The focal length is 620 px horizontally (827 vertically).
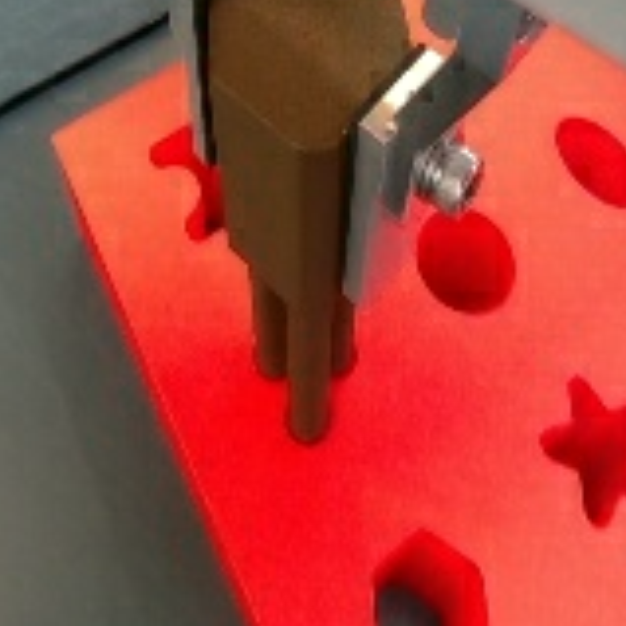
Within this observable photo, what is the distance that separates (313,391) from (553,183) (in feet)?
0.418

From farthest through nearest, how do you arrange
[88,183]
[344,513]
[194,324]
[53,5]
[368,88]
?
[53,5]
[88,183]
[194,324]
[344,513]
[368,88]

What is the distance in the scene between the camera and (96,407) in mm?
246

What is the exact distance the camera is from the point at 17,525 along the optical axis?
0.738 feet

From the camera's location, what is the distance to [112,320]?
10.32 inches

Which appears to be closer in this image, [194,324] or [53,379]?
[194,324]

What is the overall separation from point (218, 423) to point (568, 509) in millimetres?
109

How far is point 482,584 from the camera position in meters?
0.182

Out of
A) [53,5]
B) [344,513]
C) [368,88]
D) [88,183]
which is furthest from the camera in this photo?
[53,5]

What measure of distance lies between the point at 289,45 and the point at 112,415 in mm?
161

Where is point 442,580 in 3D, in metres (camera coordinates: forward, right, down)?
(0.201, 0.042, 0.065)

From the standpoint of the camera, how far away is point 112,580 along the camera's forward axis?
0.722 feet

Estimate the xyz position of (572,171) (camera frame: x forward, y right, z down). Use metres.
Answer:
(0.270, 0.110, -0.045)

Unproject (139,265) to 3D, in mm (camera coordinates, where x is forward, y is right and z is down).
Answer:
(216, -62, -13)

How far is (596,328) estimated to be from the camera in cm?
21.8

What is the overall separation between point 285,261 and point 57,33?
23.6 cm

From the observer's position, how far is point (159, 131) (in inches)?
9.52

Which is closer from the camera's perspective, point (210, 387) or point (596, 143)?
point (210, 387)

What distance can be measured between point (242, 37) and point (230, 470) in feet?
0.335

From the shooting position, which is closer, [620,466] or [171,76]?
[620,466]

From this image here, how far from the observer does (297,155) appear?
0.375 feet

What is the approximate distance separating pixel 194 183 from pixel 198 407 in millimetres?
71

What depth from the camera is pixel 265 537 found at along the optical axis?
18.2 cm
